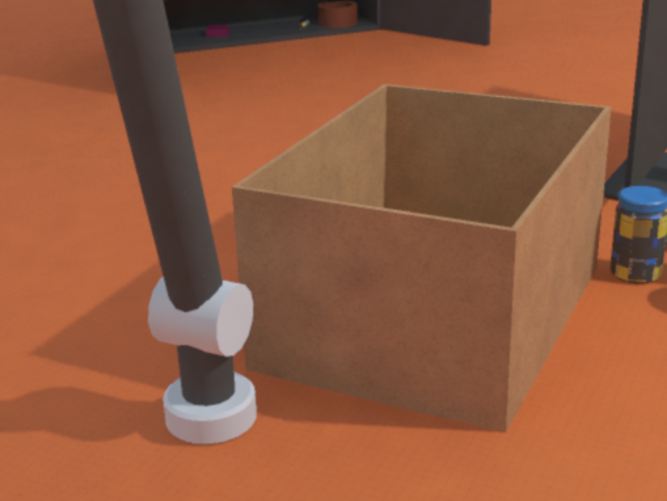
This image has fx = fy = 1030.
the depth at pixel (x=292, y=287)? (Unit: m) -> 1.07 m
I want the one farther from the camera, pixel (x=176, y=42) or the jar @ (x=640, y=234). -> pixel (x=176, y=42)
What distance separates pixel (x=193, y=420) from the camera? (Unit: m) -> 1.01 m
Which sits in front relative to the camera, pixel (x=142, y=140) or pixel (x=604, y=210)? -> pixel (x=142, y=140)
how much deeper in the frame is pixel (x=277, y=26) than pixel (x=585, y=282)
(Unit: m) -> 1.33 m
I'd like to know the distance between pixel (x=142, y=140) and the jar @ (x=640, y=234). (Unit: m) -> 0.68 m
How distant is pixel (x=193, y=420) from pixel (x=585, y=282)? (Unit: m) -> 0.55 m
